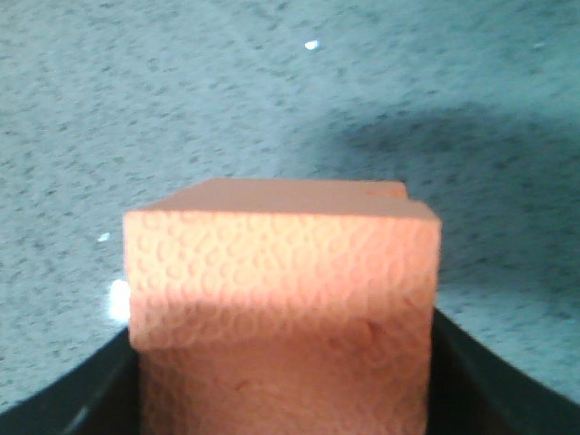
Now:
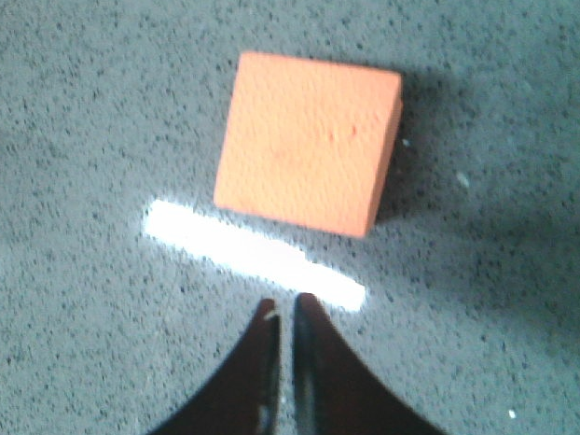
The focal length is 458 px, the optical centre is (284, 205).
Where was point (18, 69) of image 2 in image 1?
out of view
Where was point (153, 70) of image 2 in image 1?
out of view
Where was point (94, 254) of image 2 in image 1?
out of view
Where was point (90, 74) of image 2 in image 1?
out of view
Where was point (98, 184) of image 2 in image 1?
out of view
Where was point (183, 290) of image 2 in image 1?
out of view
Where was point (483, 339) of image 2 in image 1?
out of view
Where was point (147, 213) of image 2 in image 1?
out of view
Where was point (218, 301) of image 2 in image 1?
out of view
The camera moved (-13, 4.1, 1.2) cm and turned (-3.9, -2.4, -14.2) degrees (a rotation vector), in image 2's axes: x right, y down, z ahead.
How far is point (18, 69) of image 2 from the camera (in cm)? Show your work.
In image 1: out of view, so can't triangulate
Depth: about 27.0 cm
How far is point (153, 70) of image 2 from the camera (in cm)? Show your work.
In image 1: out of view, so can't triangulate
Depth: about 24.9 cm
